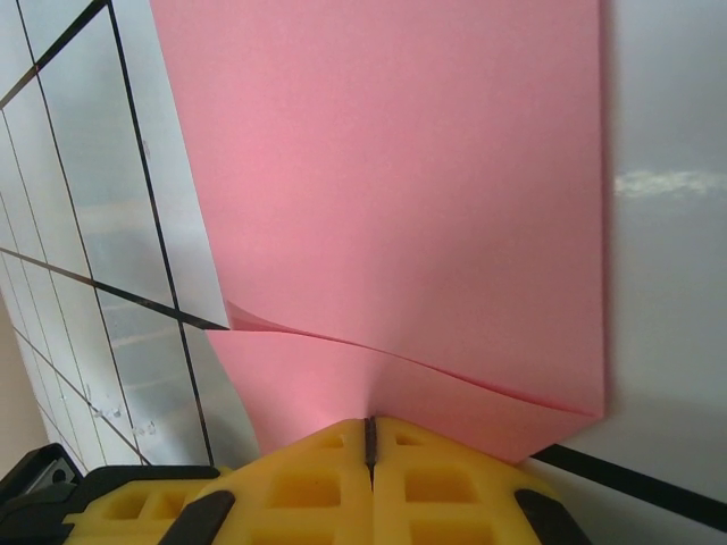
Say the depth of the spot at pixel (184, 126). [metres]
Maybe 0.118 m.
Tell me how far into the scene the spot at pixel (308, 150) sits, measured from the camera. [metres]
It's about 0.087 m away.
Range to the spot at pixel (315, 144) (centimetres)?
It's about 8.5 cm away.
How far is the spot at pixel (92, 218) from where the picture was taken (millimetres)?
Roughly 198 mm.
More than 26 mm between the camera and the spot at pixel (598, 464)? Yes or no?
yes
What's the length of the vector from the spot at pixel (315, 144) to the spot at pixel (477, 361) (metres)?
approx 0.049 m
